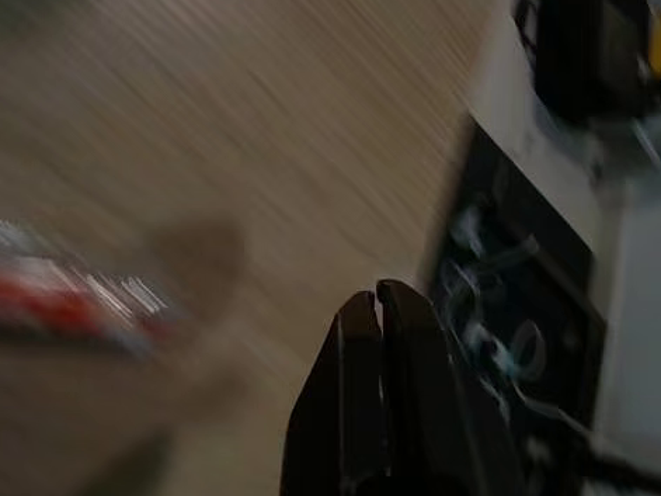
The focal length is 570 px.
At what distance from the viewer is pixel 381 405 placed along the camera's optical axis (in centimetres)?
7.4

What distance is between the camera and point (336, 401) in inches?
2.91

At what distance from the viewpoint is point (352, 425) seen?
0.231 ft

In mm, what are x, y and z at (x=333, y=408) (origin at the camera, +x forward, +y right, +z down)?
(73, 0, 20)

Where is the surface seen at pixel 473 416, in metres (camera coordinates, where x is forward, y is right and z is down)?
(0.072, 0.018, 0.021)

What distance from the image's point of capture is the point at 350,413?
7.2cm

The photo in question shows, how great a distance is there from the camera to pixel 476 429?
7.0cm

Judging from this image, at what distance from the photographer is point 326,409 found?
74mm

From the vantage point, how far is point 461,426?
0.070 m

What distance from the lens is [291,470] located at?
0.231 ft

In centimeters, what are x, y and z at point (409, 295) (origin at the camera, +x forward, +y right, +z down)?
(9.5, 1.3, 0.8)

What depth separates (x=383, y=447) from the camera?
6.9cm
